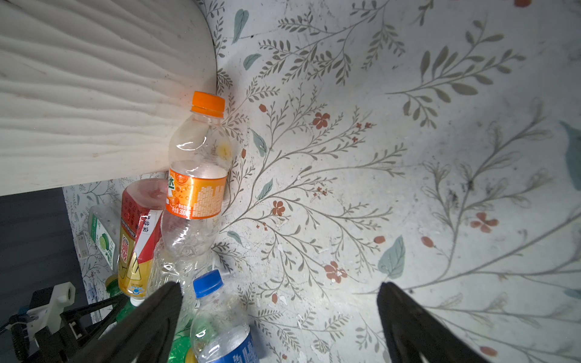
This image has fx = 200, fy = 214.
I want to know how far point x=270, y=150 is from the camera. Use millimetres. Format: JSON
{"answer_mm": 207}

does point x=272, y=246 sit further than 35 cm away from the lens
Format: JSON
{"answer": false}

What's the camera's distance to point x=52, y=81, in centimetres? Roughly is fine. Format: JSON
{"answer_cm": 13}

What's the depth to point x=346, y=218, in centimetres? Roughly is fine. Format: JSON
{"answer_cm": 17}

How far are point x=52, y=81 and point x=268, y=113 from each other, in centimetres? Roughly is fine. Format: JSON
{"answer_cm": 15}

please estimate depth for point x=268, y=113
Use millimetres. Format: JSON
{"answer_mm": 204}

